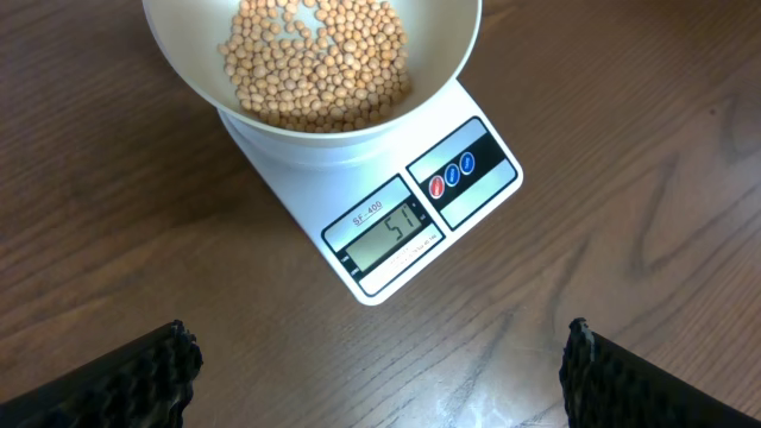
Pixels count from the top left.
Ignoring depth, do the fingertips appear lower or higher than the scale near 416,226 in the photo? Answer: In the photo, the fingertips appear lower than the scale near 416,226.
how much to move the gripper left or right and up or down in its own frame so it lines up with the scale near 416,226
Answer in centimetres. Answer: You'd move 2.3 cm right and 5.1 cm down.
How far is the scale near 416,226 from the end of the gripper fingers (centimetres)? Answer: Roughly 17.2 cm.
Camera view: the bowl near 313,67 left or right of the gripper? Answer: Confirmed: left.
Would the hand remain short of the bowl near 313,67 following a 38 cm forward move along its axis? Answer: no
